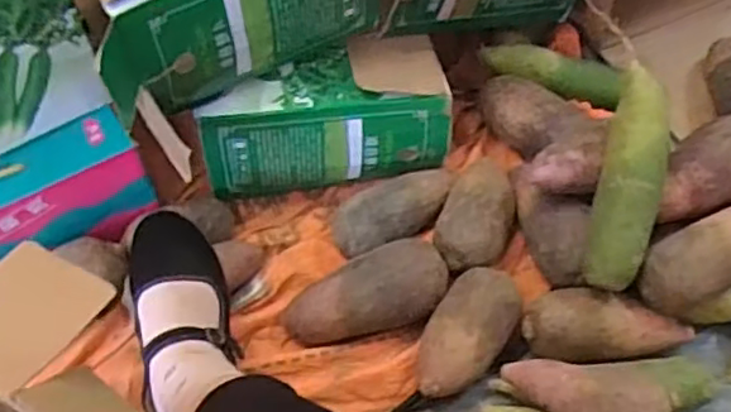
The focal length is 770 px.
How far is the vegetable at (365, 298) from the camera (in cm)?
75.6
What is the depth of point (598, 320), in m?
0.71
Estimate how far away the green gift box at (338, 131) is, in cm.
84.4
